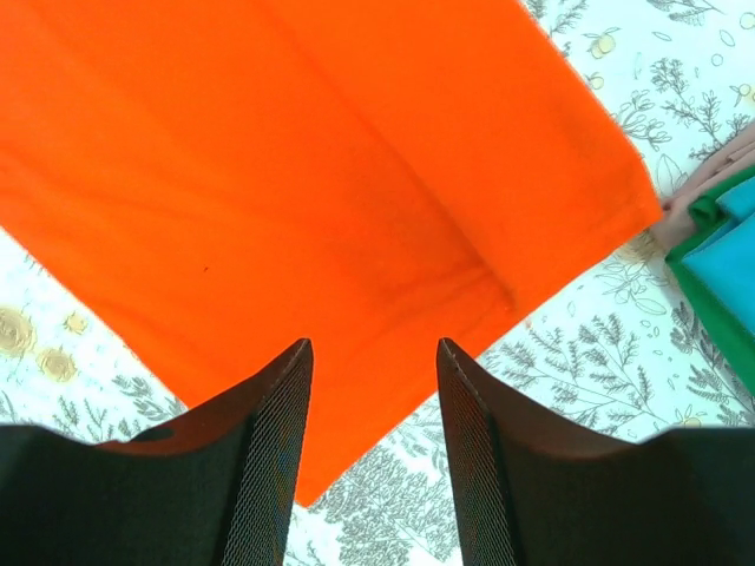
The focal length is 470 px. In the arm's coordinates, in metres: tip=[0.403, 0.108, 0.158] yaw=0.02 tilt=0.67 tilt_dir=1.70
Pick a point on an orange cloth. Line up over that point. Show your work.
Orange cloth: pixel (371, 177)
Going straight down, the gripper lands at: (397, 271)
Gap right in the picture ≈ -0.017 m
Gap up in the picture ≈ 0.058 m
Picture right, in the arm's axes = (cos(yaw), sin(yaw)) = (cos(0.02), sin(0.02)) = (1.000, 0.020)
Picture up, in the arm's axes = (-sin(yaw), cos(yaw)) = (-0.020, 1.000)
Move = gap right × picture right + gap up × picture up = -0.017 × (1.000, 0.020) + 0.058 × (-0.020, 1.000) = (-0.018, 0.058) m
Target = tip + move = (0.403, 0.108) + (-0.018, 0.058) = (0.385, 0.166) m
Distance to move = √((-0.018)² + 0.058²) = 0.061 m
Lined up already (within 0.02 m)? 0.061 ≥ 0.02, so no
